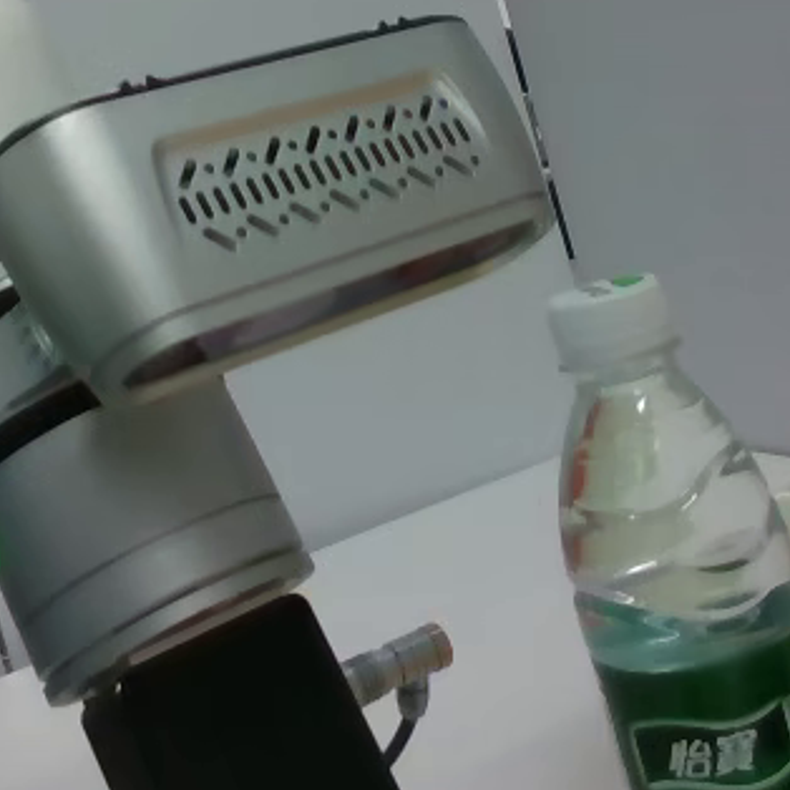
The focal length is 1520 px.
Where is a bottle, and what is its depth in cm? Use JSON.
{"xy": [680, 562], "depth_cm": 39.8}
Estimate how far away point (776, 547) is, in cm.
40.5
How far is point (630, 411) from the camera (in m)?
0.404
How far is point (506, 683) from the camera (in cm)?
63.3
